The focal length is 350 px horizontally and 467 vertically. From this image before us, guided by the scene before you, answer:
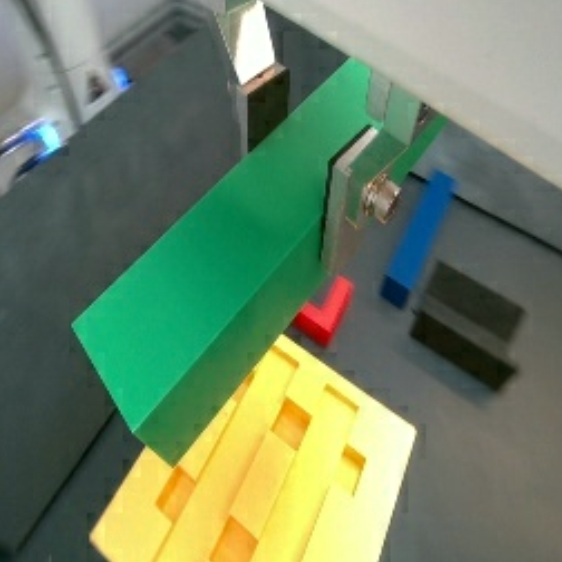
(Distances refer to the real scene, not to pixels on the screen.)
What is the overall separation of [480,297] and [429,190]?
5.88 inches

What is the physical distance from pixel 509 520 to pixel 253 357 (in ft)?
1.240

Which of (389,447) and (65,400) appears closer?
(389,447)

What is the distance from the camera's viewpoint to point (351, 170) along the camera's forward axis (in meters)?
0.119

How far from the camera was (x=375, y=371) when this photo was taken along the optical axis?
44.8 cm

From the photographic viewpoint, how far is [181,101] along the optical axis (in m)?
0.482

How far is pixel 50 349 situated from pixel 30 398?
0.041 metres

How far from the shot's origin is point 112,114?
1.373 ft

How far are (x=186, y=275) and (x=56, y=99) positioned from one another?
1.702 ft

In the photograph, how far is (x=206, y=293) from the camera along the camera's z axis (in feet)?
0.412

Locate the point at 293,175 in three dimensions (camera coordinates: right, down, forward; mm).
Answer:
(5, -34, 150)

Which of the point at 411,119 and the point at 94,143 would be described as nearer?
the point at 411,119

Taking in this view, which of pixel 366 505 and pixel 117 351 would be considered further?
pixel 366 505

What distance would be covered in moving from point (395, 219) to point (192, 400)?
0.506 meters

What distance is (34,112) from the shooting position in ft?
1.772

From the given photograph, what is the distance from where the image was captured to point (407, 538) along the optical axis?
1.189ft

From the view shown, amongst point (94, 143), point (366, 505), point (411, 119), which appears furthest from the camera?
point (94, 143)

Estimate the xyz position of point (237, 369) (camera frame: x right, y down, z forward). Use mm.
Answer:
(-18, 27, 142)

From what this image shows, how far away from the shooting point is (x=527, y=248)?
1.788 feet

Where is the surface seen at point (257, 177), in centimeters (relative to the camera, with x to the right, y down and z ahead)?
(-1.0, -3.3, 14.9)

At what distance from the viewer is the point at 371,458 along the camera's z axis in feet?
1.140

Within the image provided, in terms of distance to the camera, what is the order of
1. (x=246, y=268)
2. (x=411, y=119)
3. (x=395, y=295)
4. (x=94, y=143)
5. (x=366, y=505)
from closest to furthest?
(x=411, y=119) < (x=246, y=268) < (x=366, y=505) < (x=94, y=143) < (x=395, y=295)

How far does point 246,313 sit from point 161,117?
40.3 centimetres
